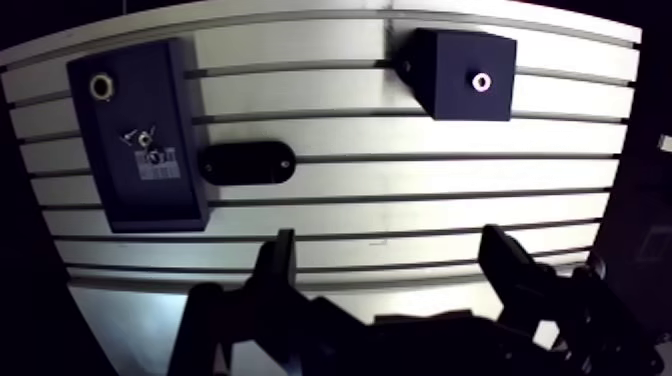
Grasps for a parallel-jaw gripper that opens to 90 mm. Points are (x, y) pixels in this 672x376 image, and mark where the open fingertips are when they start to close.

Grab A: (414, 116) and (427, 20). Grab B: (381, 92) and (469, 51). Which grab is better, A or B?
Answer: A

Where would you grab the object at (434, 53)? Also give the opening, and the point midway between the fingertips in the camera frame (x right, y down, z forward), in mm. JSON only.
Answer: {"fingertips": [[425, 118], [426, 21]], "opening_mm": 90, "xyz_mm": [93, -107, 320]}

